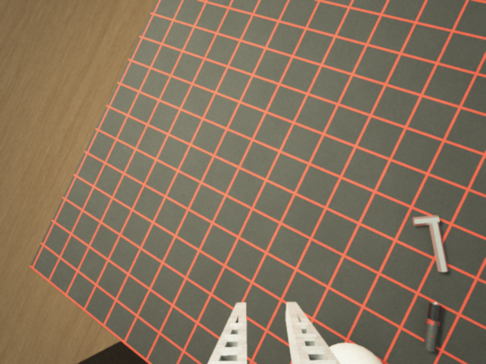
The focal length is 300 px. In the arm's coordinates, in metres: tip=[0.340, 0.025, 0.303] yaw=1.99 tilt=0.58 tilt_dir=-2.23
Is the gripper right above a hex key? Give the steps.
Hex key: pixel (435, 239)
Going straight down, the gripper lands at: (308, 262)
Offset right in the image ≈ 0.127 m
Offset up in the image ≈ 0.027 m
Image right, in the arm's axes = (cos(yaw), sin(yaw)) = (cos(1.99), sin(1.99)) = (-0.407, 0.913)
Image up, in the arm's axes = (-sin(yaw), cos(yaw)) = (-0.913, -0.407)
Move = offset right × image right + offset up × image up = 0.127 × (-0.407, 0.913) + 0.027 × (-0.913, -0.407) = (-0.076, 0.105) m
Target = tip + move = (0.340, 0.025) + (-0.076, 0.105) = (0.264, 0.130) m
Length of the move = √((-0.076)² + 0.105²) = 0.130 m
Lined up (within 0.02 m)? 0.130 ≥ 0.02, so no
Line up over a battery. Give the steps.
Battery: pixel (432, 326)
Going straight down, the gripper lands at: (308, 262)
Offset right in the image ≈ 0.116 m
Offset up in the image ≈ -0.056 m
Image right, in the arm's axes = (cos(yaw), sin(yaw)) = (cos(1.99), sin(1.99)) = (-0.407, 0.913)
Image up, in the arm's axes = (-sin(yaw), cos(yaw)) = (-0.913, -0.407)
Move = offset right × image right + offset up × image up = 0.116 × (-0.407, 0.913) + (-0.056) × (-0.913, -0.407) = (0.004, 0.129) m
Target = tip + move = (0.340, 0.025) + (0.004, 0.129) = (0.344, 0.154) m
Length of the move = √(0.004² + 0.129²) = 0.129 m
Lined up to begin with (within 0.02 m)? 0.129 ≥ 0.02, so no
